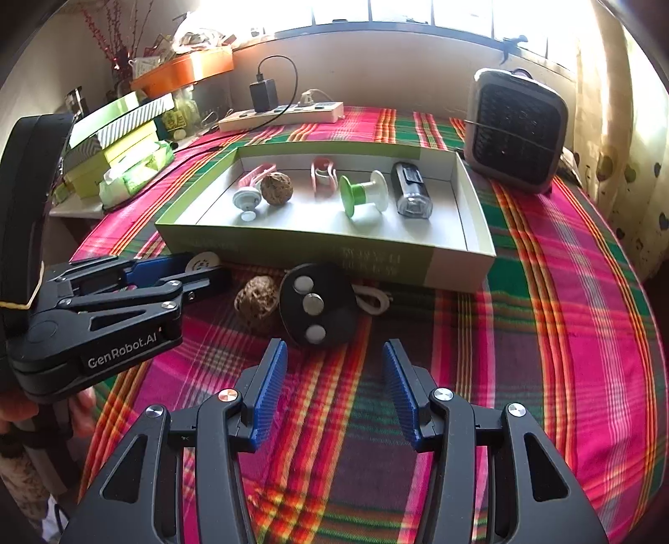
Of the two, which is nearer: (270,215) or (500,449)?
(500,449)

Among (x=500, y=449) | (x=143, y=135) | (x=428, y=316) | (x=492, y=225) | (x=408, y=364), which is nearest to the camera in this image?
(x=500, y=449)

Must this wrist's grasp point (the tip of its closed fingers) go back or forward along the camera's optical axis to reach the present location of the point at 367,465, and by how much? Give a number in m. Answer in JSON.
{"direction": "back", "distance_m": 0.034}

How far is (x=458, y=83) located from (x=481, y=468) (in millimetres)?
647

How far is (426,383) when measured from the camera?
0.085m

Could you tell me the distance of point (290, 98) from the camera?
533 millimetres

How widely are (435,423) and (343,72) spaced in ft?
2.171

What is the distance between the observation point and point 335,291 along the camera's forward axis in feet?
0.443

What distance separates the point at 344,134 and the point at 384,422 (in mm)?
364

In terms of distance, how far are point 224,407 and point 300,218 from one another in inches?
6.51

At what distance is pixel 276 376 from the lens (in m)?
0.098

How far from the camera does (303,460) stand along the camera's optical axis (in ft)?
0.323

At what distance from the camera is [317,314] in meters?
0.125

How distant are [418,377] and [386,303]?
58 mm

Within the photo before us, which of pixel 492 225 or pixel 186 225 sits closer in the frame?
pixel 186 225

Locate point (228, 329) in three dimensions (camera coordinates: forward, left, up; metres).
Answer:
(0.147, 0.064, -0.030)

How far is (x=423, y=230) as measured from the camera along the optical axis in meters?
0.187

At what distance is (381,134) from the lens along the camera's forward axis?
0.337 m

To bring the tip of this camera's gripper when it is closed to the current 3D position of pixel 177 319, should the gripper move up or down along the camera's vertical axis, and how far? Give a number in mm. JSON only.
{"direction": "up", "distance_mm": 21}

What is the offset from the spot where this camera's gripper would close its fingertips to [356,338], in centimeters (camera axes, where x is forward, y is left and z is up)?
(1.0, -1.2, 0.5)

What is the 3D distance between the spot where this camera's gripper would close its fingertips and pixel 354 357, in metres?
0.012

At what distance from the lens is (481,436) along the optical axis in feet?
0.202

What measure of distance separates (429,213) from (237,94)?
663 millimetres

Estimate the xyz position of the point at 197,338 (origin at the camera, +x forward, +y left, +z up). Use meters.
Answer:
(0.144, 0.085, -0.037)

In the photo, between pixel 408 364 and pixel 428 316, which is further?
pixel 428 316

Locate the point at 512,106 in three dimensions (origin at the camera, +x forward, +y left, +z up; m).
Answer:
(0.167, -0.182, 0.176)

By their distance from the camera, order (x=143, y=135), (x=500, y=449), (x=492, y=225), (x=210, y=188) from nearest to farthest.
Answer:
(x=500, y=449) < (x=492, y=225) < (x=210, y=188) < (x=143, y=135)
